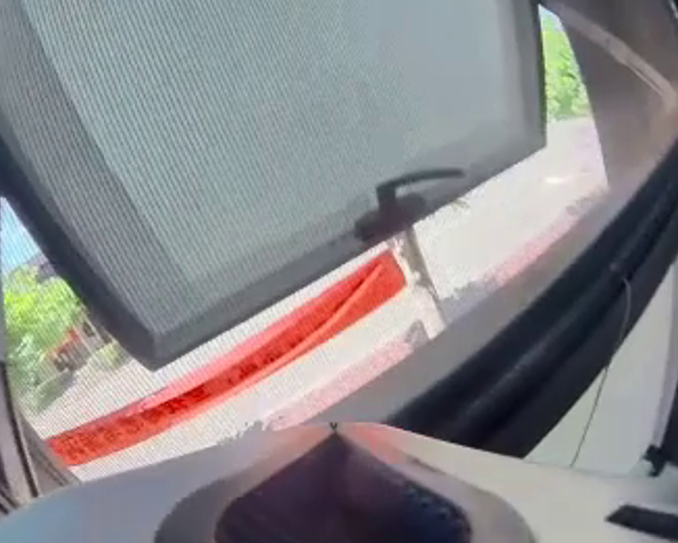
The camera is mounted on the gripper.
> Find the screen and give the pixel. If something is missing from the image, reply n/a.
(236, 46)
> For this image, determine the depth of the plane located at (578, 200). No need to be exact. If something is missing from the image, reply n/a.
n/a
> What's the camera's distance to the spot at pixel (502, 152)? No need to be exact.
54 cm.
